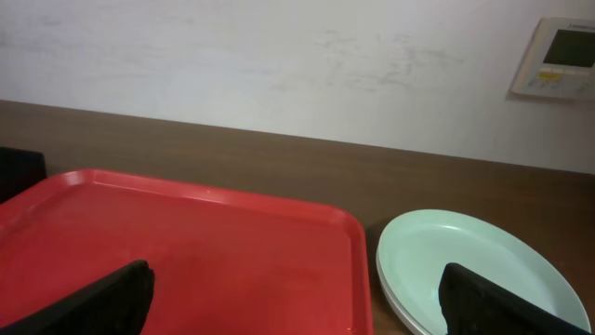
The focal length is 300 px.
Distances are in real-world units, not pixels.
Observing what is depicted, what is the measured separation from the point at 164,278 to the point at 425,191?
39.6 cm

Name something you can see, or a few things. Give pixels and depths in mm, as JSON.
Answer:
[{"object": "black tray", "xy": [19, 169], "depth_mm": 368}]

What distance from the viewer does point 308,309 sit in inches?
10.85

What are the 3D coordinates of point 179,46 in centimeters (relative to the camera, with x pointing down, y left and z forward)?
(-22.8, 21.9, 57.3)

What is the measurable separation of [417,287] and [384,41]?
415 millimetres

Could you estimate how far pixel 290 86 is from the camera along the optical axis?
1.927ft

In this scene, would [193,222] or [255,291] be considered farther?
[193,222]

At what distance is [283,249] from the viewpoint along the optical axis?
0.338m

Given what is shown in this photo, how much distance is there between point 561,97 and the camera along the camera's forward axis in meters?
0.533

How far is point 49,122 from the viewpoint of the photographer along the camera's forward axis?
23.00 inches

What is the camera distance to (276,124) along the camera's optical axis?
62.9 cm

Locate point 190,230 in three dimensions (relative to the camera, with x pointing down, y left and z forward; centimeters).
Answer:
(7.5, 12.2, 35.1)

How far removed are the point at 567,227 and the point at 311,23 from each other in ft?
1.670

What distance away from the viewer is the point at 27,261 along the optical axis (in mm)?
291

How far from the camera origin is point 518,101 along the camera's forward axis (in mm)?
557

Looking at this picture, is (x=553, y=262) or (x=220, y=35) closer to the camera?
(x=553, y=262)

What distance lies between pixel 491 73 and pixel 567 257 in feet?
1.068

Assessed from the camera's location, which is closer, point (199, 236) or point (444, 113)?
point (199, 236)
